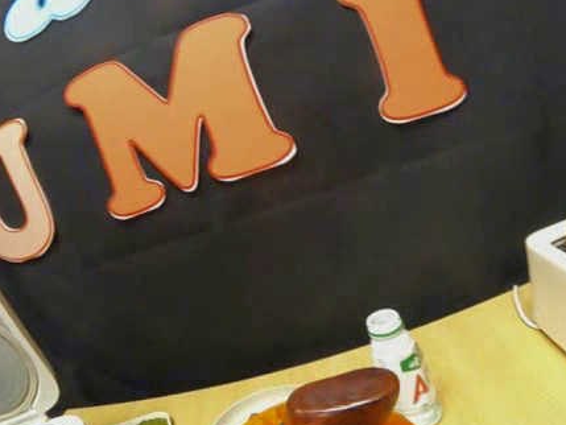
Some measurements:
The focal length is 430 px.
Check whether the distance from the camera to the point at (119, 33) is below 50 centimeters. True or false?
False.
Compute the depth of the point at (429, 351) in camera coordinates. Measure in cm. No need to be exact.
That's 62 centimeters.
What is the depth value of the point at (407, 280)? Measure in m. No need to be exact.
It's roughly 0.78 meters from the lens.
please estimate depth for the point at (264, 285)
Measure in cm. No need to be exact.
Its depth is about 79 centimeters.
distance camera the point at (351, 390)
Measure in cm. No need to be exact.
About 10 centimeters from the camera.
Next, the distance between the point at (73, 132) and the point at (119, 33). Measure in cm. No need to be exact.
Around 23 centimeters.
